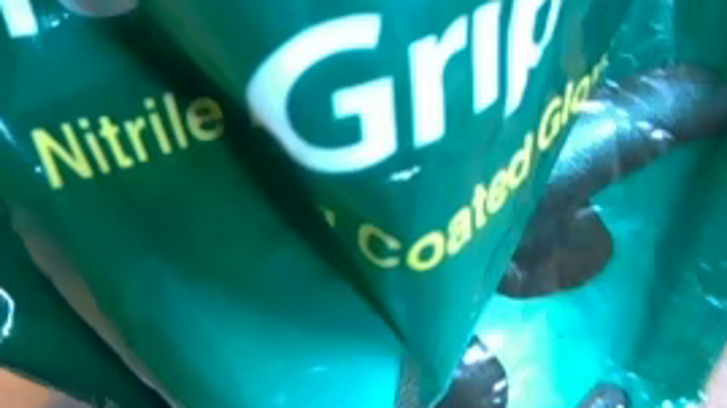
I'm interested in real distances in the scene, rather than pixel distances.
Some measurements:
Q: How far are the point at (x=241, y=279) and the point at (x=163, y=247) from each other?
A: 0.3 inches
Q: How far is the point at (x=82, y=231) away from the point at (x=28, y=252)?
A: 0.4 inches
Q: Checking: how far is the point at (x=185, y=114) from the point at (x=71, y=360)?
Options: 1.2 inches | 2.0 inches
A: 1.2 inches
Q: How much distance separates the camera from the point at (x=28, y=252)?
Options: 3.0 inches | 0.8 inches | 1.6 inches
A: 3.0 inches
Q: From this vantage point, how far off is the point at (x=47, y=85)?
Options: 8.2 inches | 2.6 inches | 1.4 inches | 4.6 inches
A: 2.6 inches
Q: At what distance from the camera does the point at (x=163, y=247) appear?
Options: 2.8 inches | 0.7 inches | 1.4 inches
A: 2.8 inches
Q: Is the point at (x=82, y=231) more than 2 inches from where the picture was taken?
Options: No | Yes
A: Yes
